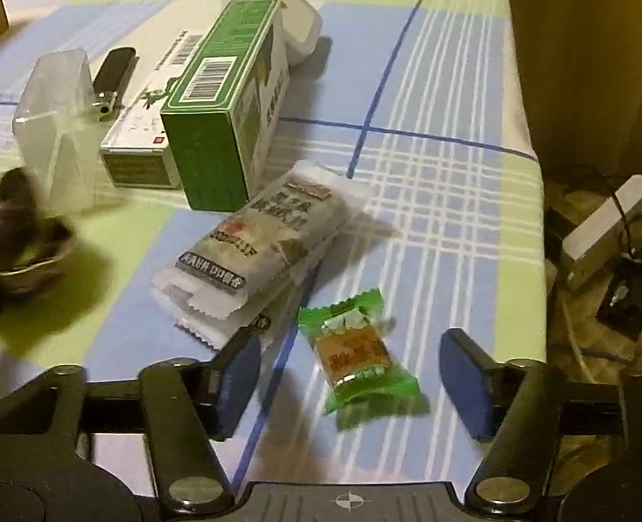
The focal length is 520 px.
Query: hey which is further back, the spot at pixel <50, 311> or the spot at pixel <475, 115>
Use a full sentence.
Result: Between the spot at pixel <50, 311> and the spot at pixel <475, 115>, the more distant from the lens is the spot at pixel <475, 115>.
Query: Is the spot at pixel <433, 169> farther from the camera than the spot at pixel <568, 101>, or is it the other way around? Use a full sentence.
Result: Looking at the spot at pixel <433, 169> and the spot at pixel <568, 101>, the one further back is the spot at pixel <568, 101>.
Query: Depth to the spot at pixel <615, 129>, please. I need it in cm. No need to be exact. Use a full sentence.
Result: In camera coordinates, the spot at pixel <615, 129> has a depth of 70 cm.
Query: Along the viewing direction, how far away is the spot at pixel <540, 321>? I need it in cm. No need to be exact. Use a full sentence.
Result: The spot at pixel <540, 321> is at a depth of 19 cm.
